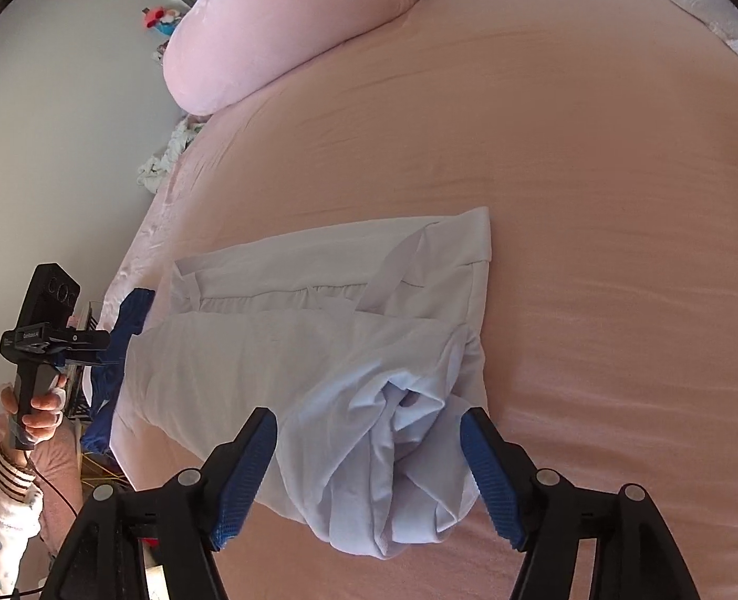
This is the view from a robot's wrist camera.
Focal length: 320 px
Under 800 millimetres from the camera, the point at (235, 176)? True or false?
true
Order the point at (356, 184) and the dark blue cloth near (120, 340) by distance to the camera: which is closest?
the point at (356, 184)
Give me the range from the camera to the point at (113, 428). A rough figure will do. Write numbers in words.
three hundred ninety-one millimetres
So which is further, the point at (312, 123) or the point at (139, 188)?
the point at (139, 188)
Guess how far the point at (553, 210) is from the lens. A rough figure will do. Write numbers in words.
one hundred seventy-four millimetres
